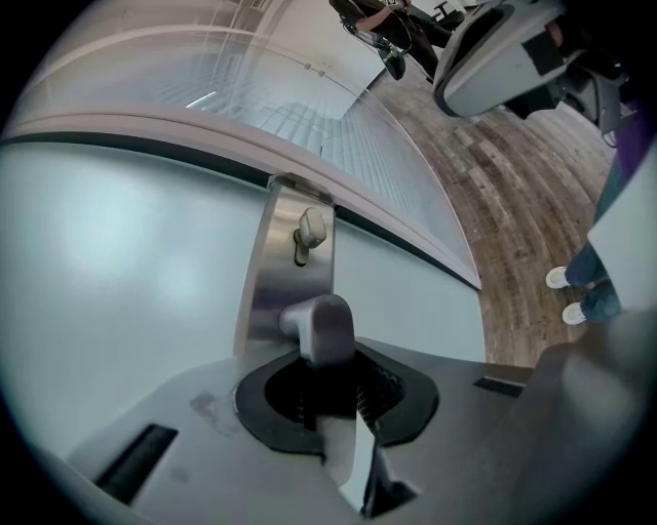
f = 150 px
Q1. How far from the camera would you say the point at (242, 147) is? [cm] No need to be exact. Tell me briefly.
A1. 11 centimetres or so.

Q2. What depth would a depth sensor at the camera report for the point at (218, 288)? [cm] No need to be exact. Answer in a sentence.
A2. The camera is 10 centimetres from the point at (218, 288).

Q3. What's the distance to the point at (224, 158) from the camera position? [cm] No need to be exact. Tell me briefly.
A3. Maybe 11 centimetres.

Q4. Where along the depth axis is the point at (194, 238), counting from the camera? [cm] No need to be exact. Answer in a sentence.
A4. I'd estimate 10 centimetres.

Q5. How far does the point at (193, 273) lie from the point of view of this shot? [cm] No need to be exact. Answer in a sentence.
A5. Its depth is about 9 centimetres.

Q6. What is the depth value of the point at (254, 210)? [cm] No need to be exact. Answer in a sentence.
A6. It's 13 centimetres away.

Q7. Distance of the point at (199, 289) from the lens? [cm] No need to be exact. Tell me briefly.
A7. Depth: 9 centimetres.

Q8. Using depth, how far is the point at (242, 147) from the point at (254, 210)? [cm] No need to be exact. Tell me briefly.
A8. Around 6 centimetres.

